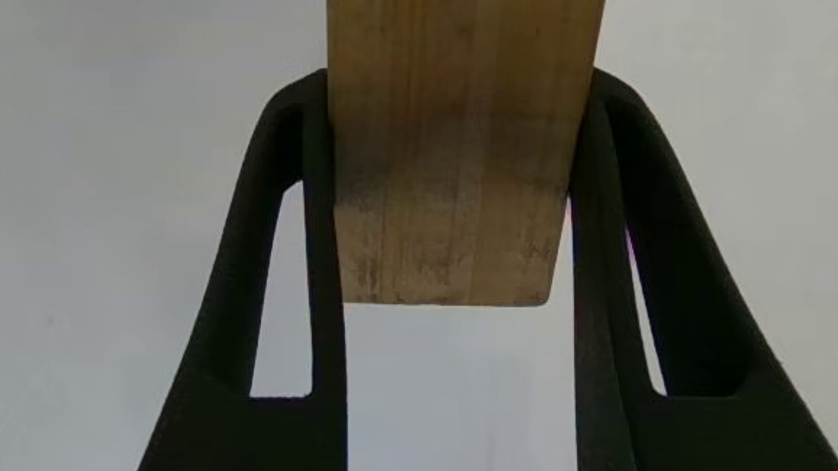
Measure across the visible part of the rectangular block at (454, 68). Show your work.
Real span ≈ 3.2 cm
Endpoints: (328, 66), (591, 71)
Span in pixels = sqrt((591 - 328)^2 + (71 - 66)^2) = 263 px
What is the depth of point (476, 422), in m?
0.307
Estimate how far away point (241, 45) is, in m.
0.232
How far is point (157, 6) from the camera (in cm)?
22.4
